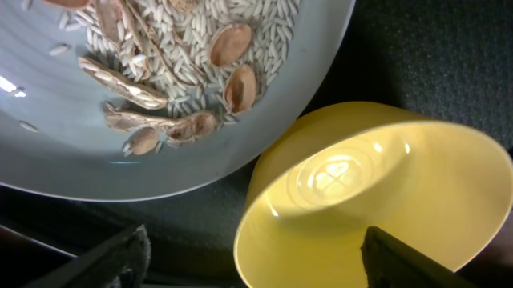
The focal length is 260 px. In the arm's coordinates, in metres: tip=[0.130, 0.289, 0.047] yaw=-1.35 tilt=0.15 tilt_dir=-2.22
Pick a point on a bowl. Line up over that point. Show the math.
Bowl: at (371, 165)
Where the gripper would land: (252, 226)
Error right in the picture ≈ 0.074 m
Error up in the picture ≈ -0.009 m (measured parallel to the ground, though from here the point appears above the landing spot)
Picture right, in the arm's axes = (cos(yaw), sin(yaw)) = (cos(-1.35), sin(-1.35)) = (0.219, -0.976)
Picture up, in the arm's axes = (-sin(yaw), cos(yaw)) = (0.976, 0.219)
Move = error right × picture right + error up × picture up = 0.074 × (0.219, -0.976) + (-0.009) × (0.976, 0.219) = (0.007, -0.074) m
New position = tip + move = (0.130, 0.289) + (0.007, -0.074) = (0.137, 0.215) m
Distance to move = √(0.007² + (-0.074)²) = 0.074 m
Lined up before moving (within 0.02 m)? 0.074 ≥ 0.02, so no
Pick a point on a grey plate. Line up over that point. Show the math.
Grey plate: at (65, 162)
Where the gripper would land: (252, 226)
Error right in the picture ≈ -0.087 m
Error up in the picture ≈ 0.006 m
Picture right, in the arm's axes = (cos(yaw), sin(yaw)) = (cos(-1.35), sin(-1.35)) = (0.219, -0.976)
Picture up, in the arm's axes = (-sin(yaw), cos(yaw)) = (0.976, 0.219)
Move = error right × picture right + error up × picture up = -0.087 × (0.219, -0.976) + 0.006 × (0.976, 0.219) = (-0.013, 0.086) m
New position = tip + move = (0.130, 0.289) + (-0.013, 0.086) = (0.117, 0.375) m
Distance to move = √((-0.013)² + 0.086²) = 0.087 m
Lined up before moving (within 0.02 m)? 0.087 ≥ 0.02, so no
